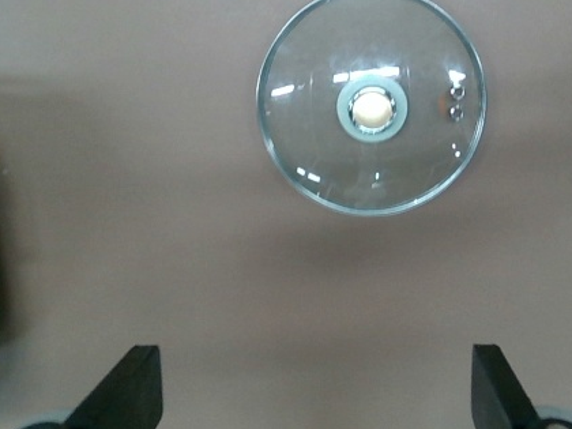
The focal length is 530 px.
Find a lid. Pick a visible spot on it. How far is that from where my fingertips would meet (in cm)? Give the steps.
Where the fingertips would meet: pixel (318, 356), depth ≈ 16.4 cm
Lid: pixel (372, 90), depth ≈ 53.7 cm
Ahead = object depth - fingertip depth = 53.7 - 16.4 = 37.3 cm
Right of the fingertips ≈ 3.2 cm
Down from the fingertips ≈ -13.0 cm
Straight-line distance = √(ahead² + right² + down²) = √(37.3² + 3.2² + (-13.0)²) = 39.6 cm
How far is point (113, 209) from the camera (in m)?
0.585
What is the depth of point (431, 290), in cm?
59.3
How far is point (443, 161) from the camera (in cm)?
56.4
